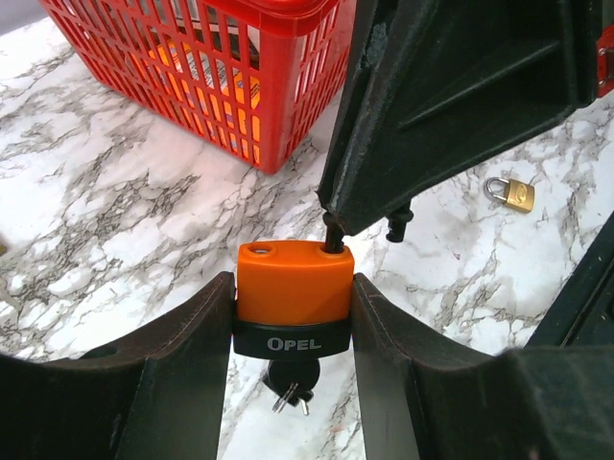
1. To push the brass padlock seen at <519, 198> aside, should the gripper travel along the left or right part of the frame?
right
2. If this were one lens of a stereo pair, which would show the smaller disparity between left and right images: the key seen at <291, 379> or the brass padlock seen at <519, 198>?
the brass padlock
3. Put a dot at the midpoint of the key seen at <291, 379> and the brass padlock seen at <519, 198>: is the key seen at <291, 379> to the dot's left or right?
left
